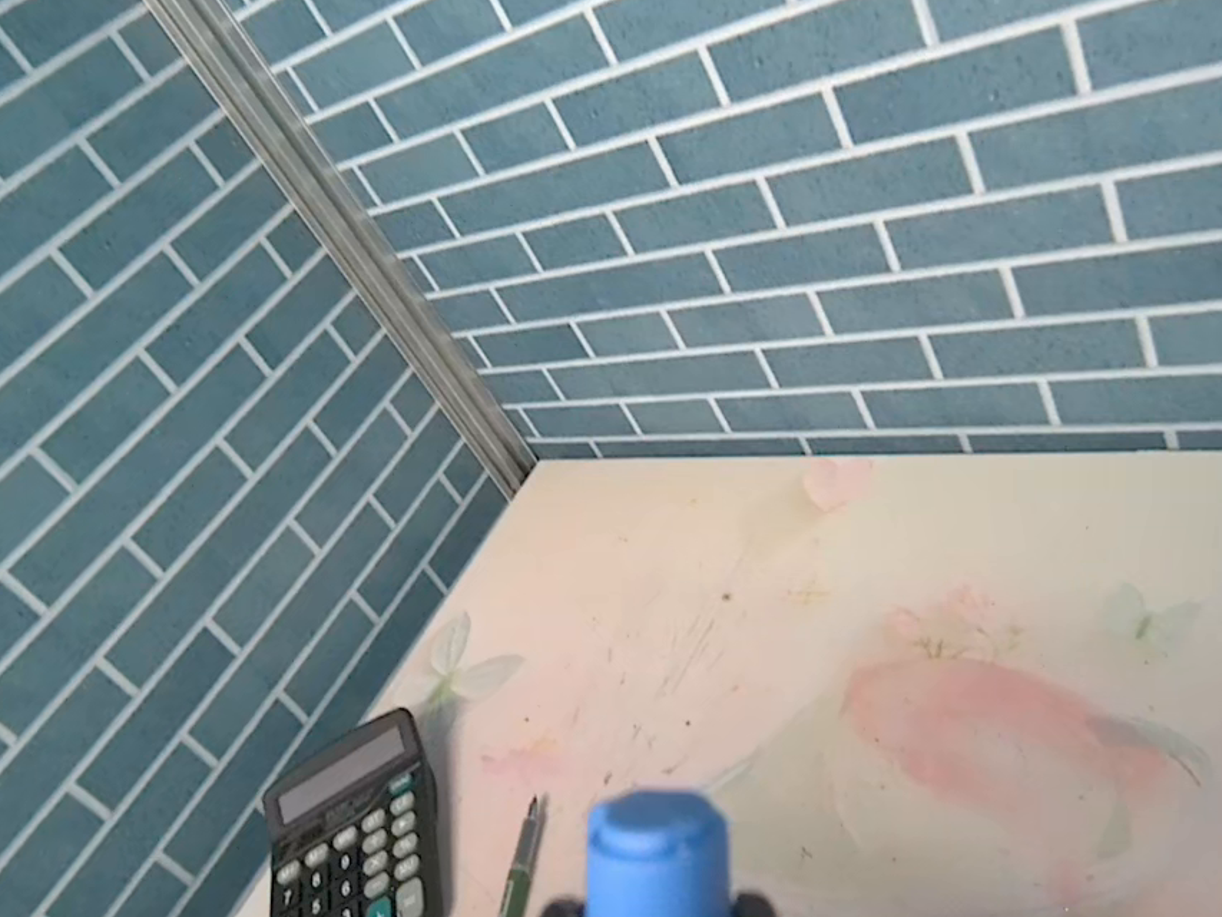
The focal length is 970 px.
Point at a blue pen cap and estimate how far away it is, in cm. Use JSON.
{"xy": [655, 846], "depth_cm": 8.0}
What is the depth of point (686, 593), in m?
0.669
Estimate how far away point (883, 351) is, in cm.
63.2
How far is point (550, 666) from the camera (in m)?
0.684
